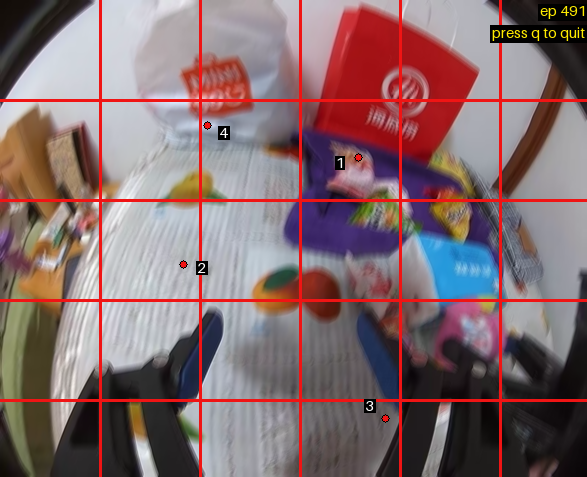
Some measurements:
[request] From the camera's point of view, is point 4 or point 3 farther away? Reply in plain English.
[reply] Depth comparison of point 3 and point 4: the farther is point 4.
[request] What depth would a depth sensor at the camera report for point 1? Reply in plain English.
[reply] Point 1 appears at a camera distance of 26 cm.
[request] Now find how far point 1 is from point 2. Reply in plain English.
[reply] The 3D distance between point 2 and point 1 comes to 24 cm.
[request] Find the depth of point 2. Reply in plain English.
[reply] The range from the camera to point 2 is 20 cm.
